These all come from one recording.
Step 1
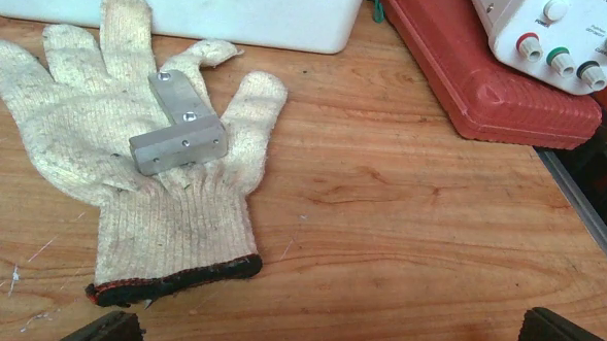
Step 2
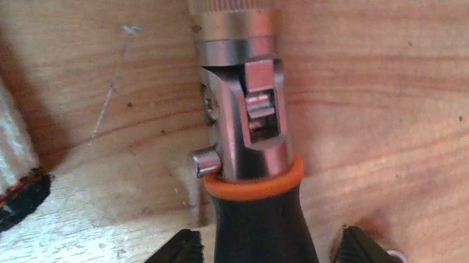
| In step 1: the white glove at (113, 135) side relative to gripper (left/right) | left |
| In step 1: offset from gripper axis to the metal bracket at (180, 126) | left 8 cm; up 1 cm |
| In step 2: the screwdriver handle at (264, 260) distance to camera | 8 cm |
